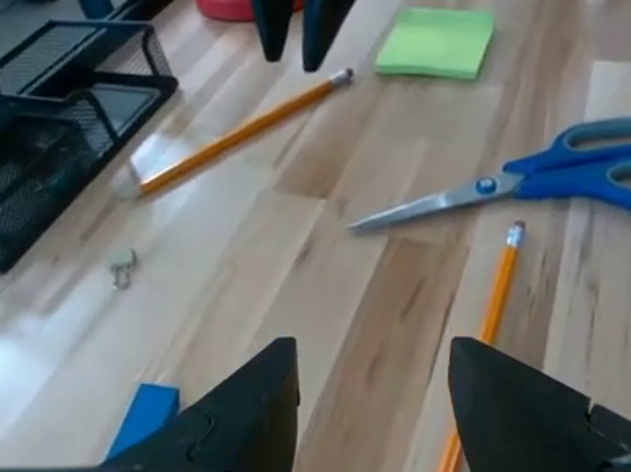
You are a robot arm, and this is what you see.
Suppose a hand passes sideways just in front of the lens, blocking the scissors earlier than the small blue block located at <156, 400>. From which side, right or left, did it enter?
right

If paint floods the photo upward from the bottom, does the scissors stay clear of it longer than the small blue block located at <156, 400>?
yes

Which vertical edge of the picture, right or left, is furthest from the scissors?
left

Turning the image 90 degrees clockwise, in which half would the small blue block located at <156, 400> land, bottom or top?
top

